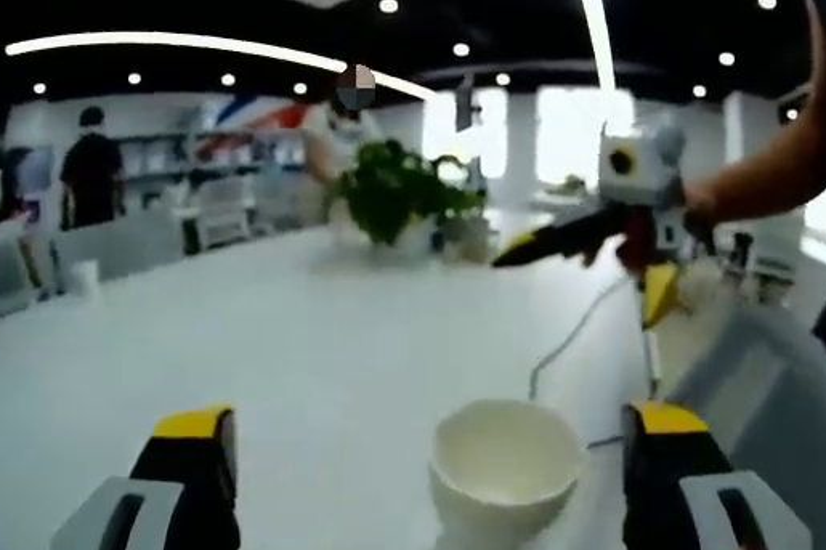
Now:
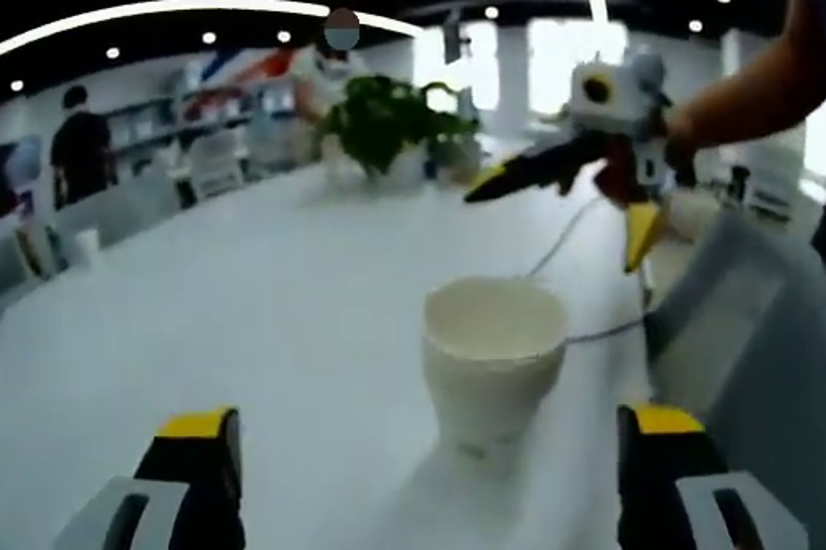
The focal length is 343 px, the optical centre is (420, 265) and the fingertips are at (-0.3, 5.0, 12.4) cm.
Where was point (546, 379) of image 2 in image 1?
[555, 512]
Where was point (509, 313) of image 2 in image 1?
[519, 441]
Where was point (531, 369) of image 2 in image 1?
[538, 508]
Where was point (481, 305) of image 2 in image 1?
[493, 430]
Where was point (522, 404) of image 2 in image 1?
[524, 533]
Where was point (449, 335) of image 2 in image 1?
[457, 465]
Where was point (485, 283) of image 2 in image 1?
[495, 406]
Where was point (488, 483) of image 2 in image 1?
out of view
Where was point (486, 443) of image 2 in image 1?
out of view
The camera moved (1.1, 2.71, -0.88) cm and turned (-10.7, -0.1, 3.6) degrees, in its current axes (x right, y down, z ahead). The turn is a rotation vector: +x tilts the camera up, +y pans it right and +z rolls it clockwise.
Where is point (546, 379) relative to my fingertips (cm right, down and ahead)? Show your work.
In image 1: (555, 512)
Lens distortion: too large to triangulate
Depth: about 13.9 cm
Right of the camera: about 5.6 cm
Down from the camera: about 5.0 cm
From the fingertips = (right, down, depth) - fingertips = (5.6, 5.0, 13.9) - (-0.3, 5.0, 12.4) = (5.9, 0.0, 1.5) cm
Between the fingers? no
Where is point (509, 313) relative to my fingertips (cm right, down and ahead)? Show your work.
In image 1: (519, 441)
Lens distortion: too large to triangulate
Depth: about 16.0 cm
Right of the camera: about 4.3 cm
Down from the camera: about 2.3 cm
From the fingertips = (right, down, depth) - fingertips = (4.3, 2.3, 16.0) - (-0.3, 5.0, 12.4) = (4.6, -2.7, 3.6) cm
Between the fingers? no
